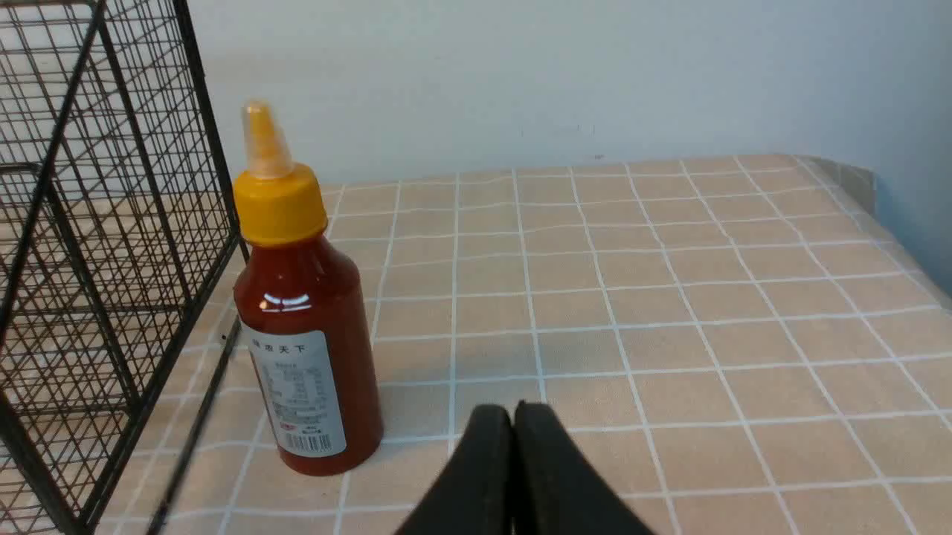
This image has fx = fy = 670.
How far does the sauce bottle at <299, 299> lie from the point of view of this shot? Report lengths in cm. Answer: Estimated at 26.2 cm.
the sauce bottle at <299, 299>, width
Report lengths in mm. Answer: About 49 mm across.
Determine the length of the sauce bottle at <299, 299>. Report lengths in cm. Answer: I'd put the sauce bottle at <299, 299> at 16.2 cm.
